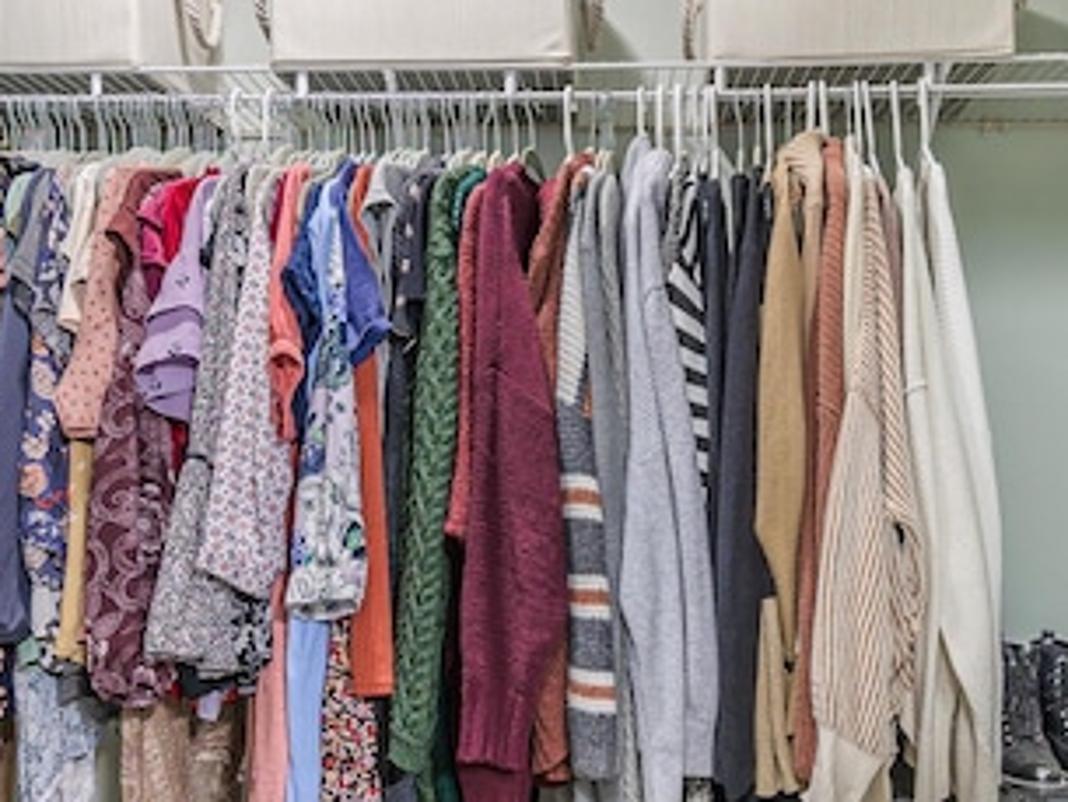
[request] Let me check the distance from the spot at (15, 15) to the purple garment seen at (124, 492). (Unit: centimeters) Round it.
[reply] 64
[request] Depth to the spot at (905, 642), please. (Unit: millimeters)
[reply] 1303
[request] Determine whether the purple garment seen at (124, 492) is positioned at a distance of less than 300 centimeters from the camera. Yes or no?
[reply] yes
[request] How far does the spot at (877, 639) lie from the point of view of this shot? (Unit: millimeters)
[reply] 1273
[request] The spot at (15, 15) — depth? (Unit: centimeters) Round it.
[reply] 147
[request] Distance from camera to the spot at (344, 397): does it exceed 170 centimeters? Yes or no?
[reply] no
